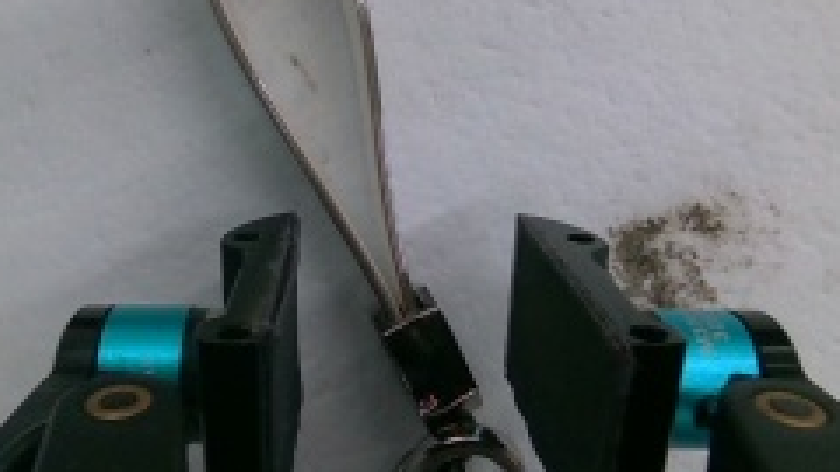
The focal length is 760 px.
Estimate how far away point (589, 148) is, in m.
0.118
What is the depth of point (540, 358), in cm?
8.8
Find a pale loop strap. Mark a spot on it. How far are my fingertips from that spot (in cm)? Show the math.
Where the fingertips would meet: pixel (397, 291), depth ~ 11.4 cm
Pale loop strap: pixel (316, 85), depth ~ 11.9 cm
Ahead = object depth - fingertip depth = 11.9 - 11.4 = 0.5 cm
Right of the fingertips ~ -1.2 cm
Down from the fingertips ~ -3.2 cm
Total distance = sqrt(ahead**2 + right**2 + down**2) = sqrt(0.5**2 + (-1.2)**2 + (-3.2)**2) = 3.5 cm
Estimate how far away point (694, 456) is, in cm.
10.1
